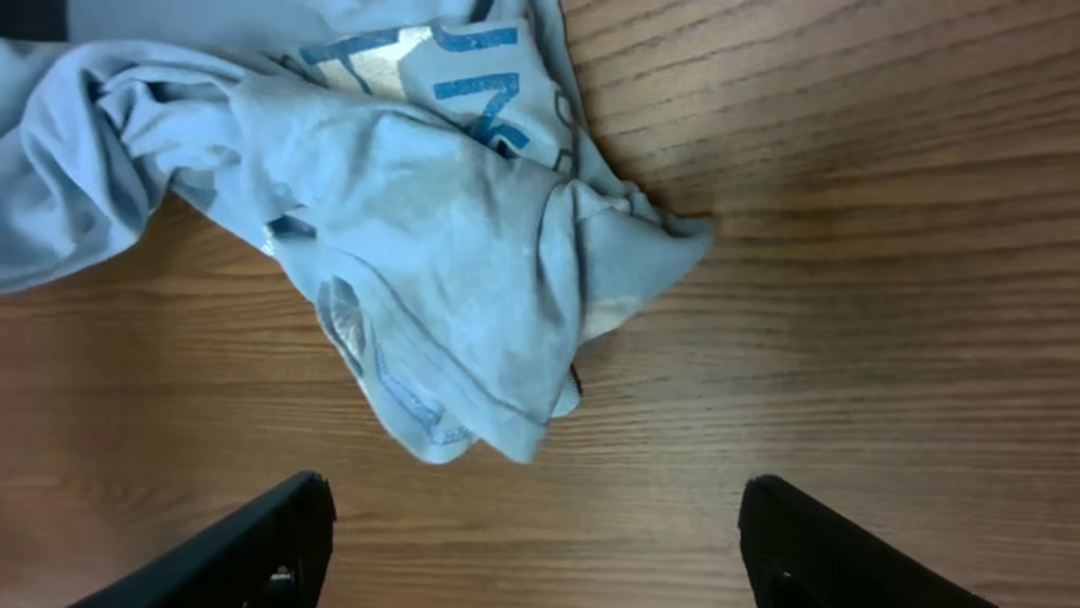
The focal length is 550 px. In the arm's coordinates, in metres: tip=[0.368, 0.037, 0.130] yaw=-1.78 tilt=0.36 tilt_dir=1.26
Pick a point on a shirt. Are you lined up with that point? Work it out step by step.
Shirt: pixel (422, 237)
Going straight down, the gripper lands at: (639, 304)
Offset right in the image ≈ -0.071 m
Offset up in the image ≈ 0.018 m
Image right, in the arm's axes = (cos(yaw), sin(yaw)) = (cos(-1.78), sin(-1.78)) = (-0.208, -0.978)
Image up, in the arm's axes = (-sin(yaw), cos(yaw)) = (0.978, -0.208)
Move = offset right × image right + offset up × image up = -0.071 × (-0.208, -0.978) + 0.018 × (0.978, -0.208) = (0.032, 0.066) m
Target = tip + move = (0.368, 0.037) + (0.032, 0.066) = (0.400, 0.103) m
Length of the move = √(0.032² + 0.066²) = 0.073 m
Lined up (within 0.02 m)? 0.073 ≥ 0.02, so no
